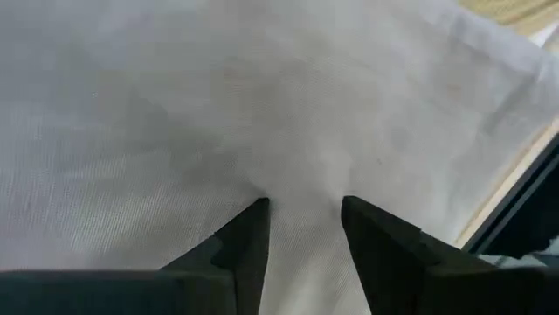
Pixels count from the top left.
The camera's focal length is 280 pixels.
Which side of the fingers is the napkin at pixel 218,114 on, and how far over?
Roughly 31 mm left for the napkin at pixel 218,114.

Work out whether, in its camera frame, the gripper shifts up or down to point straight at the napkin at pixel 218,114.
Needs to go up.

